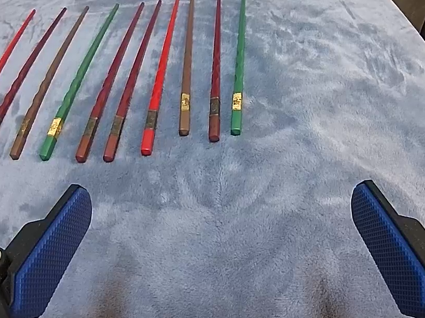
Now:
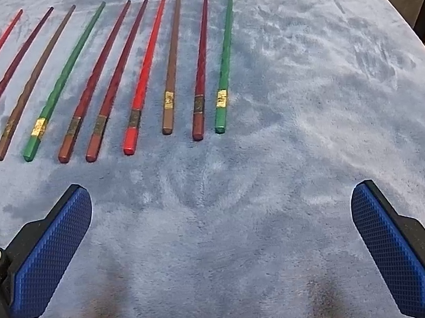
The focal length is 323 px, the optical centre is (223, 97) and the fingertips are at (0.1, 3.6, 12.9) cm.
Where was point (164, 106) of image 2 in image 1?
[180, 108]
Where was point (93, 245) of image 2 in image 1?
[111, 244]
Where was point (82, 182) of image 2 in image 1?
[92, 182]
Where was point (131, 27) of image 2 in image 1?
[145, 29]
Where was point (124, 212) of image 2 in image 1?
[142, 211]
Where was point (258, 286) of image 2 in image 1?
[273, 284]
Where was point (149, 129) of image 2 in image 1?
[166, 131]
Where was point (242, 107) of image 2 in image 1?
[257, 110]
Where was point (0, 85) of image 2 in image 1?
[14, 85]
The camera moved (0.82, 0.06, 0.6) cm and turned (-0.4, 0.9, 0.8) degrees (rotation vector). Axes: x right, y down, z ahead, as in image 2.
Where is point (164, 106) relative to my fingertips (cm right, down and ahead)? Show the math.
In image 1: (180, 108)
Lens distortion: too large to triangulate
Depth by eye ≈ 24.4 cm
Right of the camera = (x - centre x) · depth / focal length = (164 - 223) · 24.4 / 323 = -4.5 cm
Down from the camera = (y - centre y) · depth / focal length = (106 - 97) · 24.4 / 323 = 0.7 cm
Offset = (right, down, depth) - fingertips = (-4.5, 0.7, 24.4) - (0.1, 3.6, 12.9) = (-4.6, -2.9, 11.5) cm
Between the fingers? no
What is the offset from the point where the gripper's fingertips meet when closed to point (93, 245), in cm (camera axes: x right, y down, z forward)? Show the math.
In image 1: (111, 244)
Lens distortion: too large to triangulate
Depth by eye ≈ 16.4 cm
Right of the camera ≈ -7.7 cm
Down from the camera ≈ 8.7 cm
Offset = (right, down, depth) - fingertips = (-7.7, 8.7, 16.4) - (0.1, 3.6, 12.9) = (-7.8, 5.1, 3.5) cm
Between the fingers? no
